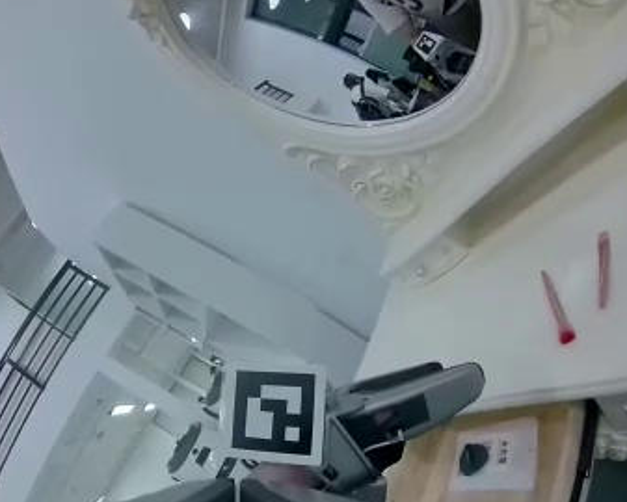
**From where the camera sits, does point (x=386, y=99) lie nearer than point (x=125, y=383)?**
No

**Distance of point (x=151, y=354) relative to point (x=484, y=227)? A rough figure will do. Spell it out.**
Three hundred seventy-eight centimetres

**Would point (x=140, y=110) be more than 40 centimetres from the camera in this shot?**
Yes

**Does point (x=110, y=290) or point (x=484, y=227) sit farther from the camera?**
Point (x=110, y=290)

**Is point (x=47, y=261) more than 700 centimetres from where the picture was taken?**
No

